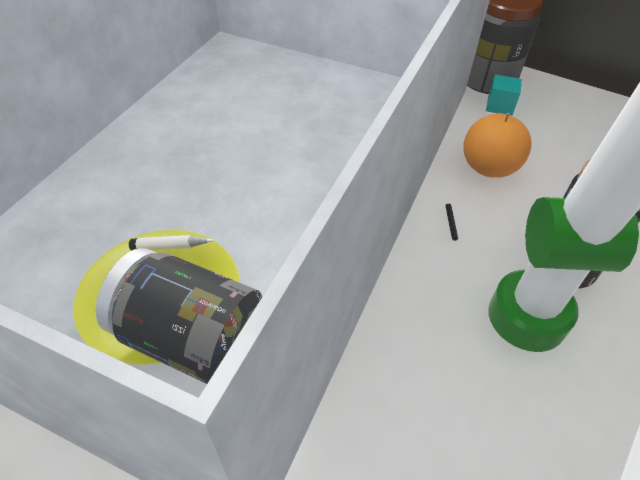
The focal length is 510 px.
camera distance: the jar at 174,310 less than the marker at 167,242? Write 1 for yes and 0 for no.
1
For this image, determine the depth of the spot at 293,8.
Approximately 71.8 centimeters
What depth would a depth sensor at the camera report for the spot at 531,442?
Approximately 39.7 centimeters
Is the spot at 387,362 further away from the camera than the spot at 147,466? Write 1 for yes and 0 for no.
1
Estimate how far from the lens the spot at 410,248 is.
Approximately 52.2 centimeters
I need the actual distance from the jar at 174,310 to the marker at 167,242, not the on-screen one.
Approximately 13.2 centimeters
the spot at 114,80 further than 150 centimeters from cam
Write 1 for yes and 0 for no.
0
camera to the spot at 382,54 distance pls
Approximately 71.0 centimeters
